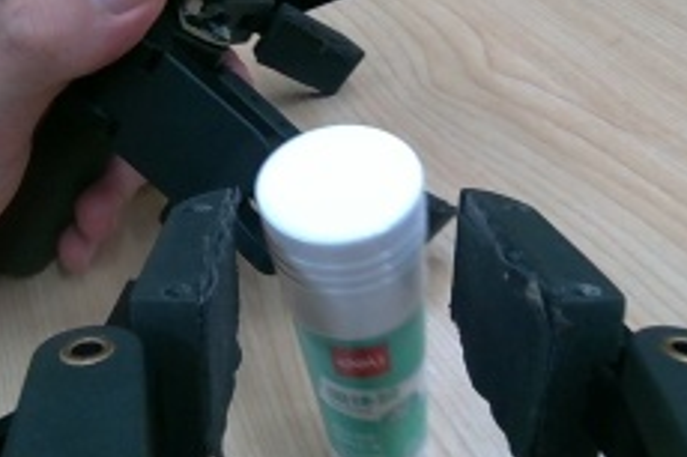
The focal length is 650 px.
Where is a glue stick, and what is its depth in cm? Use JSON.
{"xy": [362, 270], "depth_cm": 8.2}
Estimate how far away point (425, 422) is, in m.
0.145
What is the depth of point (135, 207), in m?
0.241
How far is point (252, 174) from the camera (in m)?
0.161
